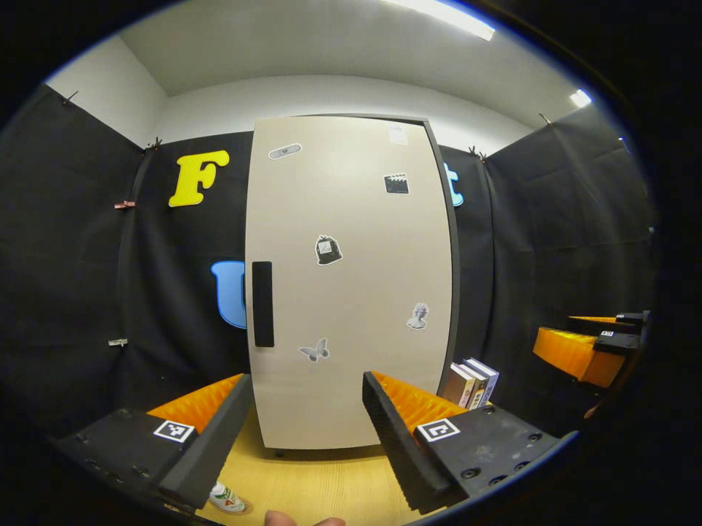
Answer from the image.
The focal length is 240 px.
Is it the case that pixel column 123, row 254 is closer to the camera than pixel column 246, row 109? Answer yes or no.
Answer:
Yes.
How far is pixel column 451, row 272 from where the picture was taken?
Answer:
39.9 centimetres.
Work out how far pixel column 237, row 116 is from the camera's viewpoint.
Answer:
93.7 centimetres.
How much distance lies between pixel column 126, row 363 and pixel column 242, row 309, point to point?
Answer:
69.1 centimetres.
